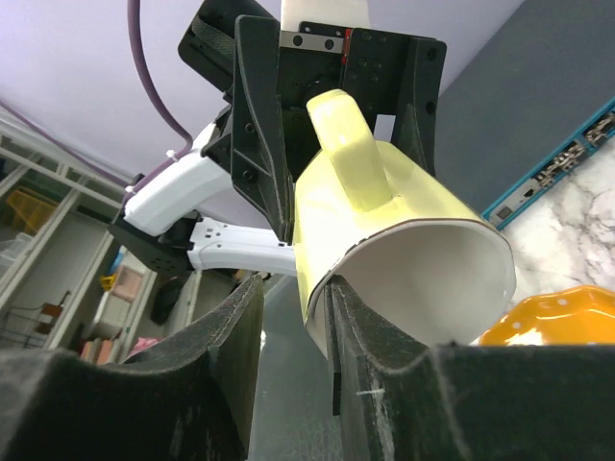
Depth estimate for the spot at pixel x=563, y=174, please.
That's 442 millimeters.

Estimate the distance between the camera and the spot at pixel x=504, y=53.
Close to 575 millimeters.

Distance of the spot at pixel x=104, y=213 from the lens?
Looks like 2633 millimeters.

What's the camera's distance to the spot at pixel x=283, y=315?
Approximately 886 millimeters.

